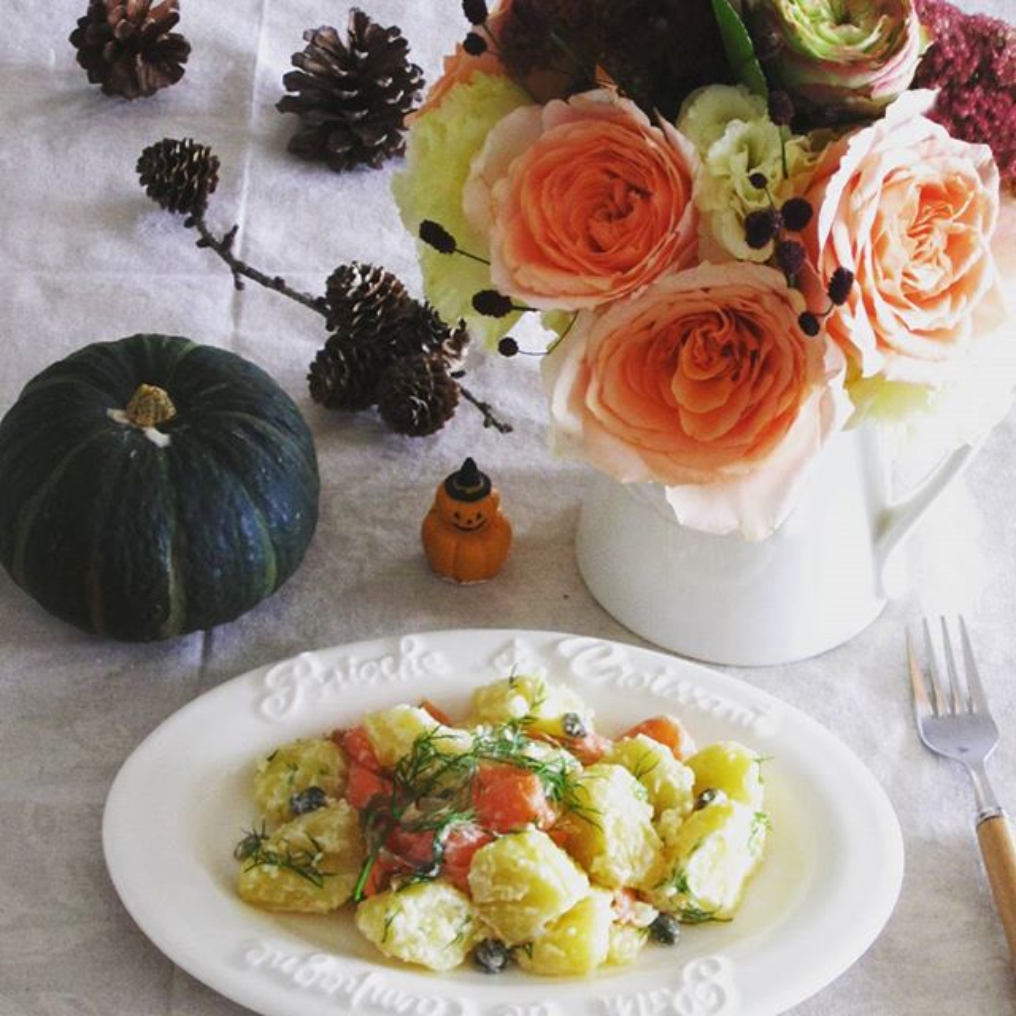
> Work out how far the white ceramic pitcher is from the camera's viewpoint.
0.895 m
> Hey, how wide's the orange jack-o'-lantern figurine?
0.030 m
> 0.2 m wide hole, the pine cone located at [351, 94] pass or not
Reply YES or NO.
YES
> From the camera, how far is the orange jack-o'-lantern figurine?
0.934 m
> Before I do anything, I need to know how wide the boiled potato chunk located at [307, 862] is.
0.040 m
